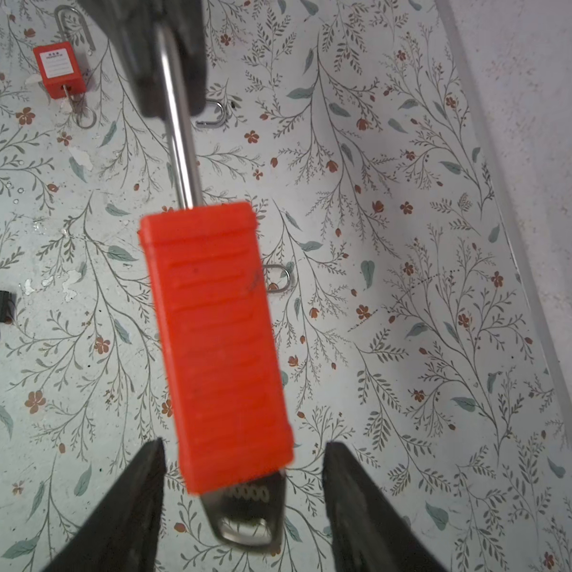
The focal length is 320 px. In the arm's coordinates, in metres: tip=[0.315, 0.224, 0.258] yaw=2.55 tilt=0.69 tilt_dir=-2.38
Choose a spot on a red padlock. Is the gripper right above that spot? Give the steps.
Red padlock: at (217, 347)
Spot straight below the gripper: (241, 460)
Gap right in the picture ≈ -0.012 m
Gap up in the picture ≈ 0.030 m
Picture right, in the arm's axes = (cos(yaw), sin(yaw)) = (cos(2.55), sin(2.55)) = (-0.830, 0.558)
Picture up, in the arm's axes = (-sin(yaw), cos(yaw)) = (-0.558, -0.830)
Move = gap right × picture right + gap up × picture up = -0.012 × (-0.830, 0.558) + 0.030 × (-0.558, -0.830) = (-0.007, -0.032) m
Target = tip + move = (0.315, 0.224) + (-0.007, -0.032) = (0.308, 0.192) m
Length of the move = √((-0.007)² + (-0.032)²) = 0.033 m
Lined up (within 0.02 m)? 0.033 ≥ 0.02, so no
